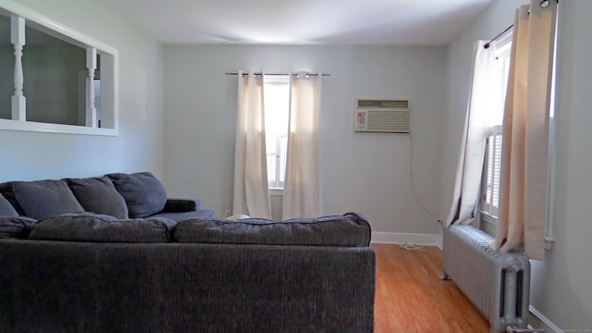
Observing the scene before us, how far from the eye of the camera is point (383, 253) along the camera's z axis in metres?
3.97

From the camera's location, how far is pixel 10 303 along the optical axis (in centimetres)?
132

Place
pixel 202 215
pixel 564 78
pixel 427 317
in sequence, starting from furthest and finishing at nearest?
pixel 202 215 > pixel 427 317 > pixel 564 78

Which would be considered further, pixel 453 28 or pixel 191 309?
pixel 453 28

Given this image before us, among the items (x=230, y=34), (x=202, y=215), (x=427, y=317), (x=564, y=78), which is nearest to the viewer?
(x=564, y=78)

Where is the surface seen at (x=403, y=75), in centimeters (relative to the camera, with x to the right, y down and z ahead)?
(130, -110, 434)

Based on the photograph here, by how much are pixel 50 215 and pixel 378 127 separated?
3.39m

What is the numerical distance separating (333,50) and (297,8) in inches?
48.3

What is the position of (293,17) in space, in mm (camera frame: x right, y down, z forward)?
(-22, -1423, 3414)

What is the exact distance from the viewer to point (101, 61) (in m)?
3.45

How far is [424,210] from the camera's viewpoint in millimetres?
4391

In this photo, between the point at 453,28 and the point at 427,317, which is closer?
the point at 427,317

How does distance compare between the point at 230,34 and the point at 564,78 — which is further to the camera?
the point at 230,34

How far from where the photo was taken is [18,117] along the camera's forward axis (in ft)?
8.18

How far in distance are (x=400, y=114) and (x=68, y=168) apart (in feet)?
11.4

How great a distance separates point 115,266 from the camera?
1300mm

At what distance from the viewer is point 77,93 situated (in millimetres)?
3871

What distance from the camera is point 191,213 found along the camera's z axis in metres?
3.40

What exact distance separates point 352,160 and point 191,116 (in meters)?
2.11

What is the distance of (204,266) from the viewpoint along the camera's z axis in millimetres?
1304

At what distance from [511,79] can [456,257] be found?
1390 mm

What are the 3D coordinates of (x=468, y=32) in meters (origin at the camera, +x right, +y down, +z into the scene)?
(1.71, -1.33, 3.56)

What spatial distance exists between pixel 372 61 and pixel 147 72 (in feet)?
8.70
